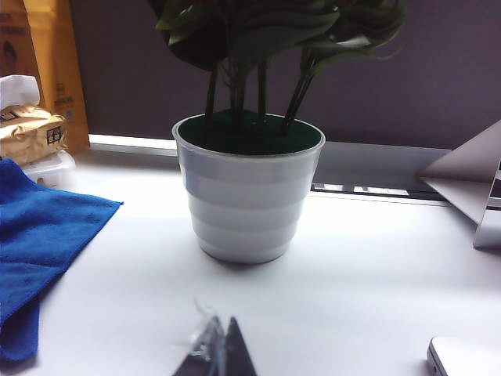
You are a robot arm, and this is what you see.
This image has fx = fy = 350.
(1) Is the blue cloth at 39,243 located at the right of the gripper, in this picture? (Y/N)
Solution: N.
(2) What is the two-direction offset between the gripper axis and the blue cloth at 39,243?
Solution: Left: 228 mm, then down: 159 mm.
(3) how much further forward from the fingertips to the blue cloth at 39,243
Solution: 243 mm.
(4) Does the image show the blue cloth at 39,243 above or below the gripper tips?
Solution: Above.
